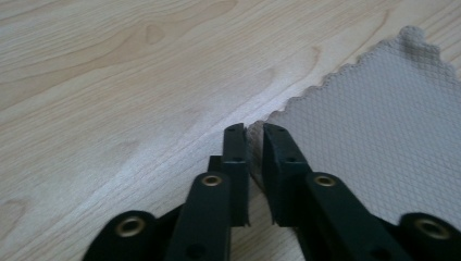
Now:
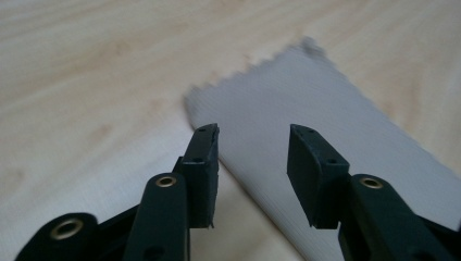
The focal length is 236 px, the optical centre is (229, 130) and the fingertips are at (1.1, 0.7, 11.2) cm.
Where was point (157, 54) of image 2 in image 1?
[197, 44]
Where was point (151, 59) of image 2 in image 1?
[190, 50]
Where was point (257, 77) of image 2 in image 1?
[334, 88]
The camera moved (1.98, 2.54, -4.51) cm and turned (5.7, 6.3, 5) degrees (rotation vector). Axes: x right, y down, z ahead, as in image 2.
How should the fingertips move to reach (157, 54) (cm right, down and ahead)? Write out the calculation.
Match in image 1: (197, 44)
Lens distortion: small
Corrected for the turn = (197, 44) rotated by (-5.7, -6.3, -5) degrees = (165, 72)
Shift in y = 72 - 54 = 18 px
Pixels from centre = 72 - 130 = -58 px
Depth = (focal length * move down - pixels from centre * move ahead) / shift = (236 * 2.54 - (-58) * (-4.51)) / 18 = (599.44 - 261.58) / 18 = 337.86 / 18 = 18.8 cm
Right of the camera = (x - centre x) * depth / focal length = (157 - 229) * 18.8 / 236 = -5.7 cm
Down from the camera = (y - centre y) * depth / focal length = (54 - 130) * 18.8 / 236 = -6.1 cm
Offset = (right, down, depth) - fingertips = (-5.7, -6.1, 18.8) - (1.1, 0.7, 11.2) = (-6.8, -6.8, 7.6) cm
Is that point where the fingertips would close? no
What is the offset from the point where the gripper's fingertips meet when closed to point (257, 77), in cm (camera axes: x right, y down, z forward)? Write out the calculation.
Match in image 1: (334, 88)
Lens distortion: small
Corrected for the turn = (334, 88) rotated by (-5.7, -6.3, -5) degrees = (300, 106)
Shift in x = 300 - 257 = 43 px
Pixels from centre = 300 - 229 = 71 px
Depth = (focal length * move right - pixels from centre * move ahead) / shift = (236 * 1.98 - 71 * (-4.51)) / 43 = (467.28 - (-320.21)) / 43 = 787.49 / 43 = 18.3 cm
Right of the camera = (x - centre x) * depth / focal length = (257 - 229) * 18.3 / 236 = 2.2 cm
Down from the camera = (y - centre y) * depth / focal length = (77 - 130) * 18.3 / 236 = -4.1 cm
Offset = (right, down, depth) - fingertips = (2.2, -4.1, 18.3) - (1.1, 0.7, 11.2) = (1.1, -4.8, 7.1) cm
Is that point where the fingertips would close? no
